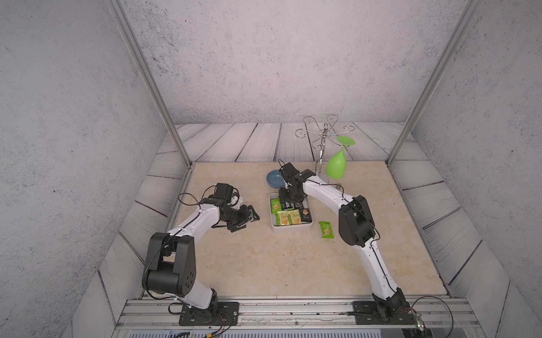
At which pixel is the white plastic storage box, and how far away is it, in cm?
(307, 227), 95.5 cm
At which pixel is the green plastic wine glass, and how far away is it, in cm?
(336, 169), 90.5 cm
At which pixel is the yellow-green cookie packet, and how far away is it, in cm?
(284, 220), 95.9 cm
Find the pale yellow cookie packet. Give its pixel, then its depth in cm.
(294, 216), 97.1 cm
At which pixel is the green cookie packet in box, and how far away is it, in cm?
(275, 204), 101.1 cm
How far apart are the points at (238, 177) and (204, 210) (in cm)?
57.9
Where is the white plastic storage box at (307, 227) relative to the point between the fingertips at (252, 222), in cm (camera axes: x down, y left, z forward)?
3.3, -23.8, 6.1
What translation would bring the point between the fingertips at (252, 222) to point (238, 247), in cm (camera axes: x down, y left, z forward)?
10.9, 6.3, 2.1
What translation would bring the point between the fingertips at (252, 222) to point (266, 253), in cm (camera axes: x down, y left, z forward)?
12.8, -5.7, -0.1
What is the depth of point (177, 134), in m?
1.11
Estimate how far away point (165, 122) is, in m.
1.04
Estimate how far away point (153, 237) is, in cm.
46.7
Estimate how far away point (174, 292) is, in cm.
44.8
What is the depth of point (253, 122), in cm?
108.1
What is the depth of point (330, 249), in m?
0.90
